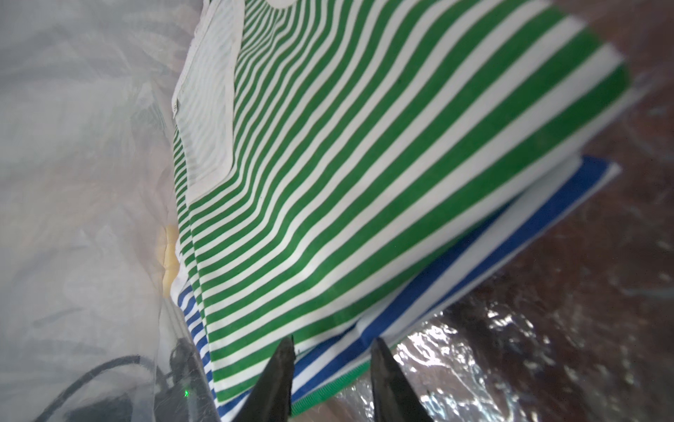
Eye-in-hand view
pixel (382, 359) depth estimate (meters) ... 0.079
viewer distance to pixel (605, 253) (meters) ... 0.076
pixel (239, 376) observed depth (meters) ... 0.120
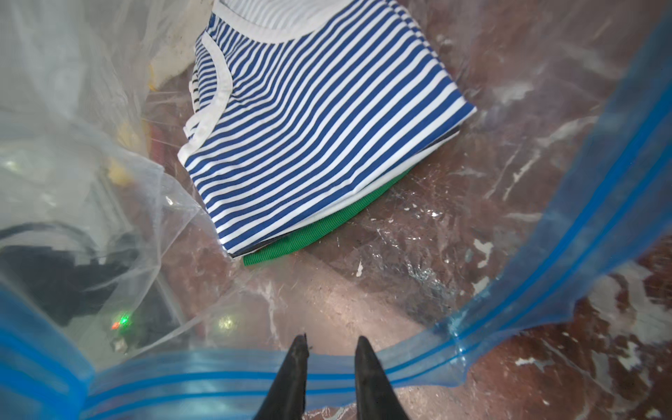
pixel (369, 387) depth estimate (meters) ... 0.068
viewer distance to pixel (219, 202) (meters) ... 0.187
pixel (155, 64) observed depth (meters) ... 0.427
